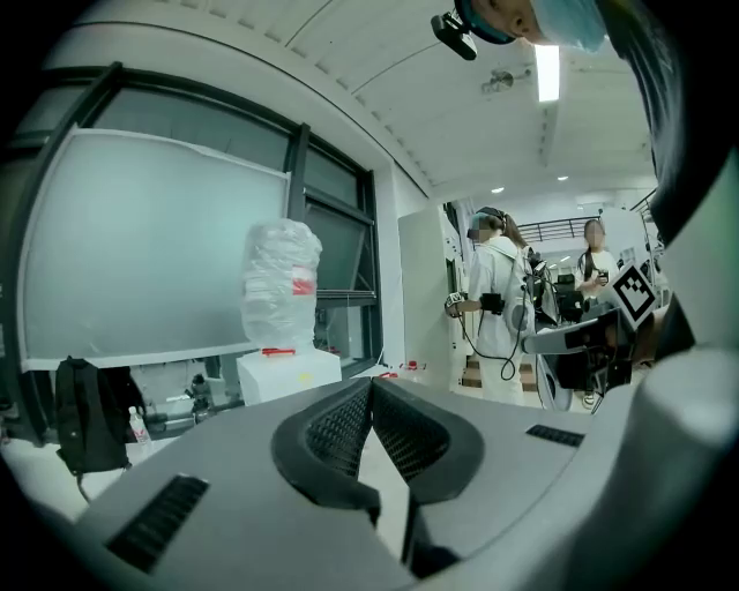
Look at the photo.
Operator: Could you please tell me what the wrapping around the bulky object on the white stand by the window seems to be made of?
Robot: It seems to be made of clear plastic film.
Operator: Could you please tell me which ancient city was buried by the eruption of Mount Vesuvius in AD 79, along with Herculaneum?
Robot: Pompeii
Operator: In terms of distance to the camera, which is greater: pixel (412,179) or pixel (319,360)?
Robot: pixel (412,179)
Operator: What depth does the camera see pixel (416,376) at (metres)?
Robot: around 1.40 meters
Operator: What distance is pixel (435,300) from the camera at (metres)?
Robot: around 1.52 meters
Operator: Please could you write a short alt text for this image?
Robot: Wide-angle gripper view of a busy indoor workspace with people and equipment.
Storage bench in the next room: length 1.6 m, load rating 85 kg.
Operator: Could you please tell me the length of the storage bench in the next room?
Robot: 1.6 m
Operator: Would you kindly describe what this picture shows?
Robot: A fisheye view over a gripper's dark textured jaws shows a bright indoor room with large dark-framed windows, a plastic-wrapped object on a white stand, a black backpack, and several people, some wearing head-mounted gear.
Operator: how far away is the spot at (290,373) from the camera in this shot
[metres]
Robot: around 0.50 meters
